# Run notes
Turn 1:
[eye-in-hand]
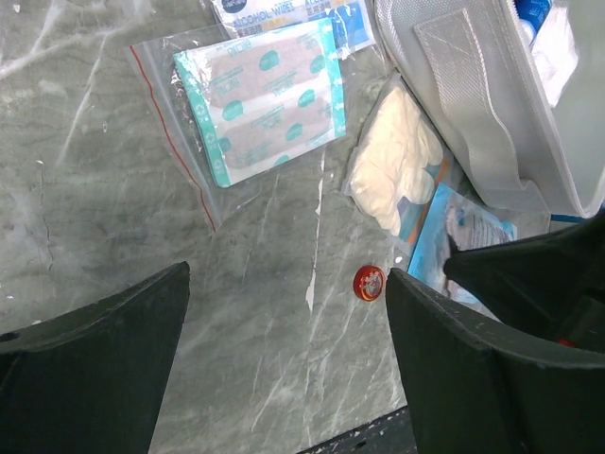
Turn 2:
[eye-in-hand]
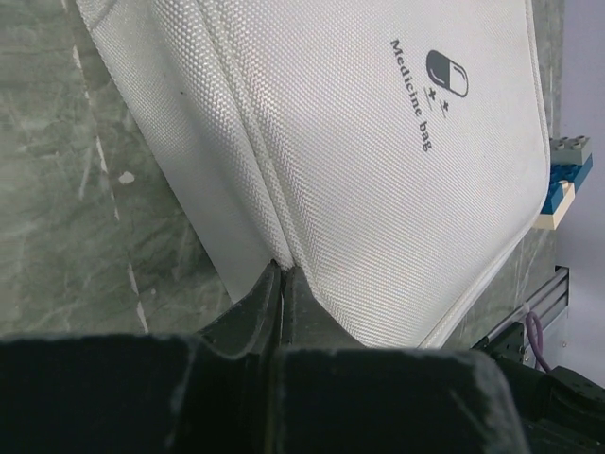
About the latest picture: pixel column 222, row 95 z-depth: 11.9 cm
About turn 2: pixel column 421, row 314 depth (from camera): 18.5 cm
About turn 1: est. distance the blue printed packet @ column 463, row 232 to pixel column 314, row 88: 20.2 cm
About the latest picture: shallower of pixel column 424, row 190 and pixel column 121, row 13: pixel column 121, row 13
